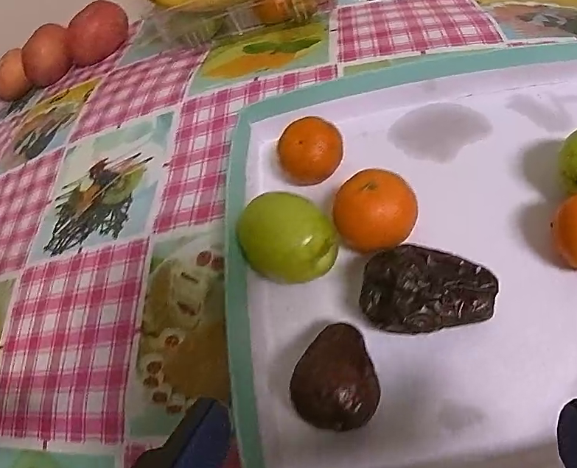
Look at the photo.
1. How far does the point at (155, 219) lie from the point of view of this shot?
~11.2 in
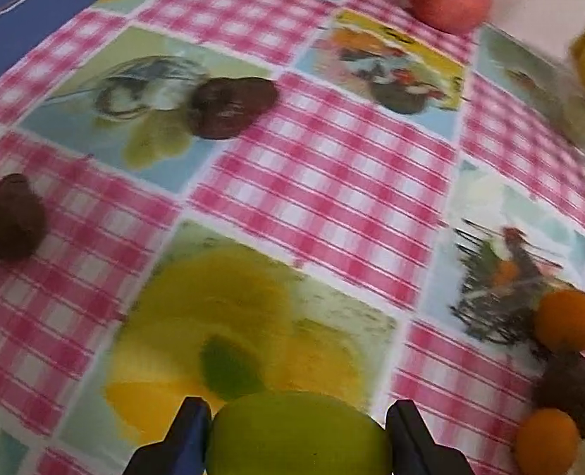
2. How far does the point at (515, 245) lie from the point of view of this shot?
~9.7 in
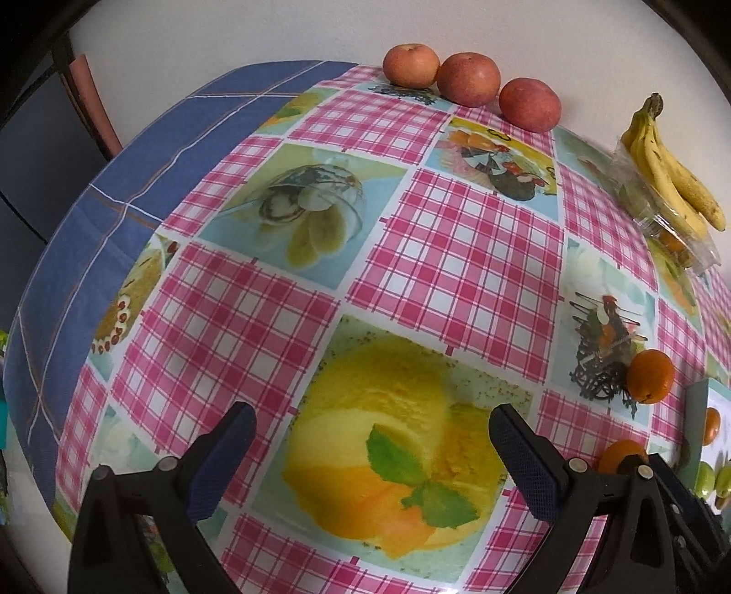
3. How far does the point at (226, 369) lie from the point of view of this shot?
~5.4 in
